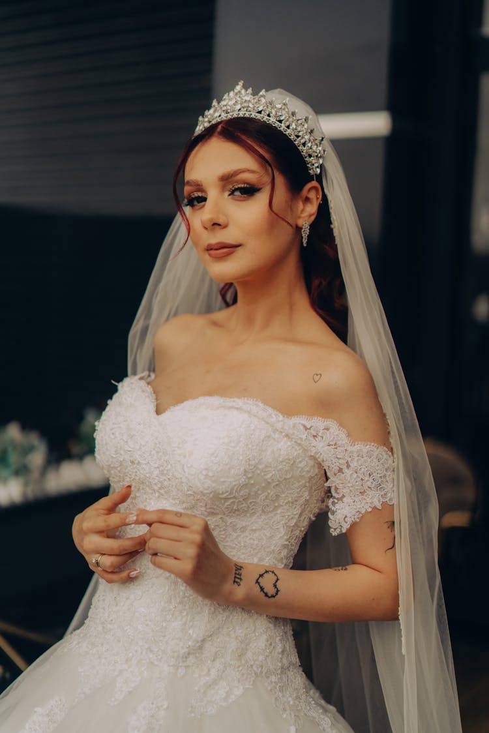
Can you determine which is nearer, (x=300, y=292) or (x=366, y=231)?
(x=300, y=292)

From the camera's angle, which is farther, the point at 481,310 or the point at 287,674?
the point at 481,310

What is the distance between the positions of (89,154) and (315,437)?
3788 millimetres

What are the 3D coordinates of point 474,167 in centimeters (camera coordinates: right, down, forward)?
(128, -110, 455)

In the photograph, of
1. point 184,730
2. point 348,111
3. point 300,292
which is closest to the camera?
point 184,730

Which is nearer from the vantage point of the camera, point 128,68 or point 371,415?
point 371,415

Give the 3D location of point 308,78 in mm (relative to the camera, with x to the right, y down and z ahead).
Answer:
(298, -1337, 3807)

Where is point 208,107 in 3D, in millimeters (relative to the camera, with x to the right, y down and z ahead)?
(-208, -1486, 4711)

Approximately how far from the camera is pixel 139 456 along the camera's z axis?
5.65 feet

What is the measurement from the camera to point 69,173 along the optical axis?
5.02 meters

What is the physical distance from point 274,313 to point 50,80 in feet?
12.0

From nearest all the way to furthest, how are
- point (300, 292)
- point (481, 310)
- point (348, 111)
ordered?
point (300, 292) → point (348, 111) → point (481, 310)

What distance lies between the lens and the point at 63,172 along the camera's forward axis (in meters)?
5.02

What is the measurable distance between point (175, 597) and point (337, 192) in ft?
3.11

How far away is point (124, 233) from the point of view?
5074 millimetres

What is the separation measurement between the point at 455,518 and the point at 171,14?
3181mm

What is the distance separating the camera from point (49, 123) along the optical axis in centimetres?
498

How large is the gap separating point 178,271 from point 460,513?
6.20 ft

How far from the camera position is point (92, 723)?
5.09ft

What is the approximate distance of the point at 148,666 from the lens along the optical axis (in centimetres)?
163

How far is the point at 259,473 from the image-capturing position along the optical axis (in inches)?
65.3

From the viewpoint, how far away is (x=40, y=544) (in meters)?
4.00

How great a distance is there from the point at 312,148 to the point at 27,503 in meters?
2.74
